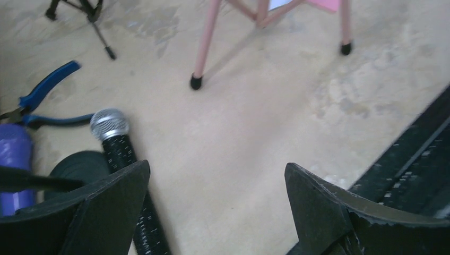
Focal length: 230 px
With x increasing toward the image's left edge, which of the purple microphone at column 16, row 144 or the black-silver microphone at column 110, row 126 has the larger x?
The purple microphone.
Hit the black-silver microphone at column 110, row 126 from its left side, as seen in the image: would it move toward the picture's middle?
Yes.
